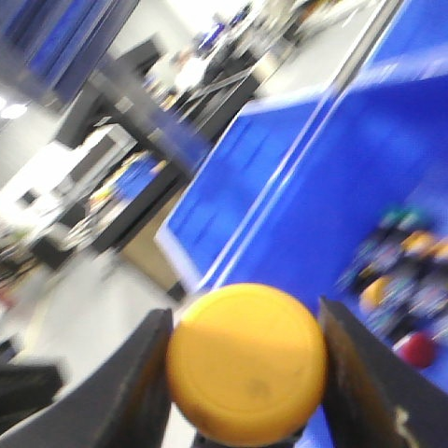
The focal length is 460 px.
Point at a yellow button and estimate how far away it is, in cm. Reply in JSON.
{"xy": [246, 355], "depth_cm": 9.9}
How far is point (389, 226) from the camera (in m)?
0.577
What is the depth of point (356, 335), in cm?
9.4
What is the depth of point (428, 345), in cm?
42.9
